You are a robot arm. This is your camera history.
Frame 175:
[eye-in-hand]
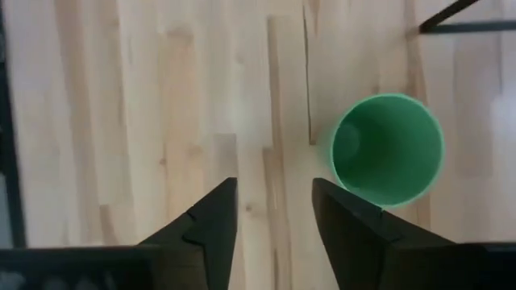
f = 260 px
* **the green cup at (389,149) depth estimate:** 26.9 cm.
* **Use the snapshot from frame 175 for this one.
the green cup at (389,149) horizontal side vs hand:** Right.
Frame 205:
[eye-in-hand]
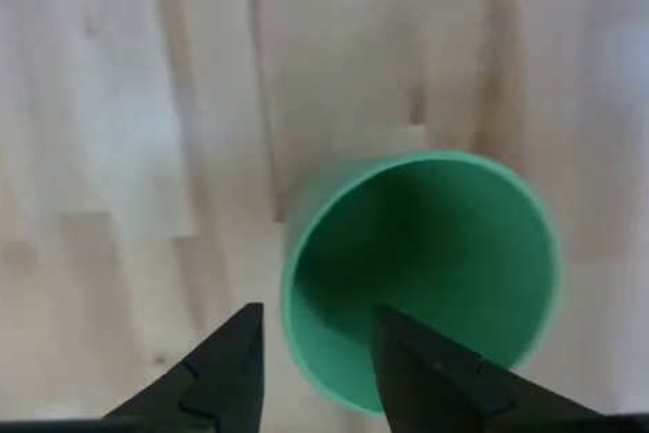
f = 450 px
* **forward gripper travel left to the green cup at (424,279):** 9.4 cm.
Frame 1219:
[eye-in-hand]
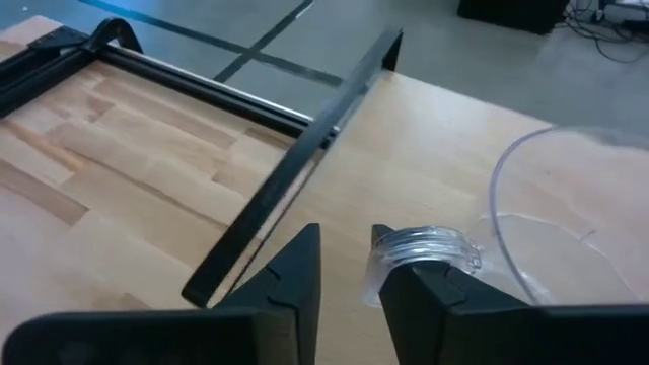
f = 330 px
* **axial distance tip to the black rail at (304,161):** 4.9 cm.
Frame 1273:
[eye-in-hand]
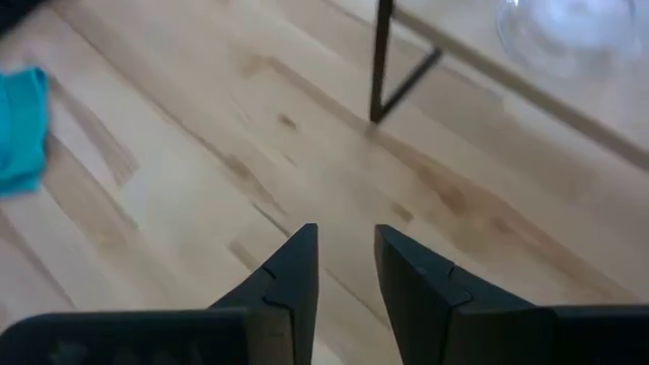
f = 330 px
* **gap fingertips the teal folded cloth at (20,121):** 42.8 cm.
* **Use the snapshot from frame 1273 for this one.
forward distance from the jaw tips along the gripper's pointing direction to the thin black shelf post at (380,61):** 15.0 cm.
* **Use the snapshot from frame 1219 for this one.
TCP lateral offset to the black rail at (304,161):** 2.0 cm to the left.
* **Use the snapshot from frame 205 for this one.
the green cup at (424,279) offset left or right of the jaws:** 5.4 cm to the right.
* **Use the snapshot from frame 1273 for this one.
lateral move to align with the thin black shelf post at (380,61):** 2.9 cm to the right.
